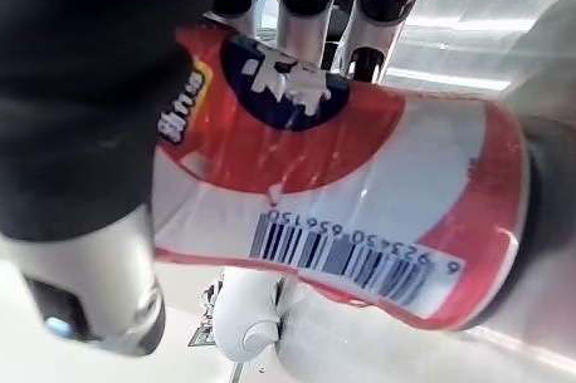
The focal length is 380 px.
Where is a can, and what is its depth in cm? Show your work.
Location: (384, 195)
Edges: (310, 283), (363, 83)
Apparent span = sqrt((363 - 310)^2 + (283 - 83)^2) = 207 px
True span ≈ 4.8 cm
Depth = focal length * true span / apparent span = 380 * 4.8 / 207 = 8.8 cm
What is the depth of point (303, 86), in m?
0.09
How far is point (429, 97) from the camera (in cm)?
9.0
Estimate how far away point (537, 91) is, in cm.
15.7
